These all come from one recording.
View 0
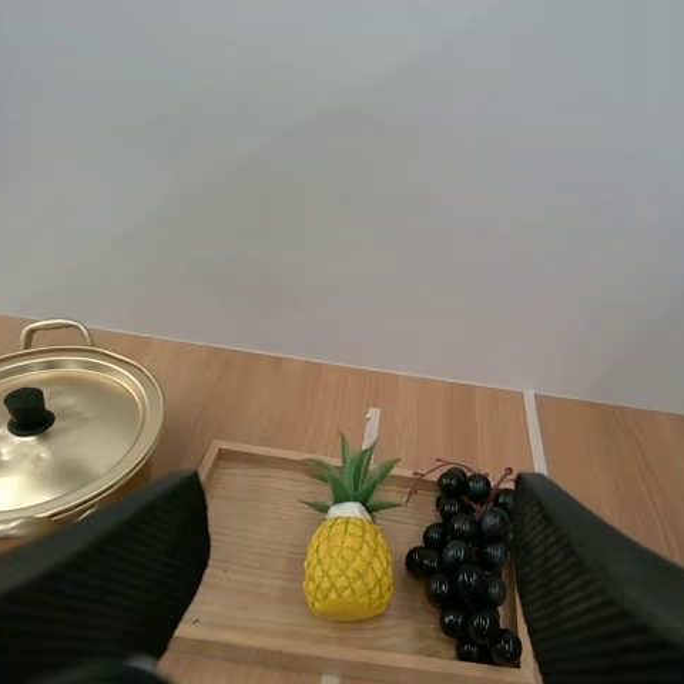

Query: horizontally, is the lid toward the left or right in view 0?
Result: left
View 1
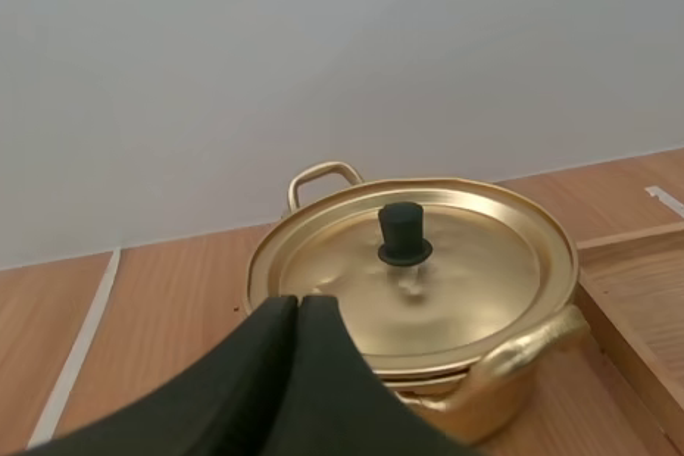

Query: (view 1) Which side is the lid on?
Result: right
